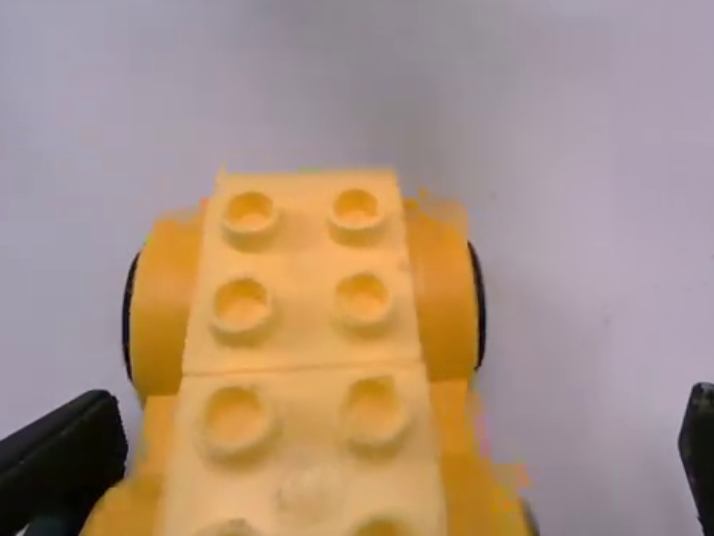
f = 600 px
Q1. I want to know how far the yellow studded block at column 306, row 465 is from the camera.
A1. approximately 6.9 centimeters

Q2. Give the lateral move that would center the gripper on the yellow studded block at column 306, row 465.
A2. 1.1 centimeters left

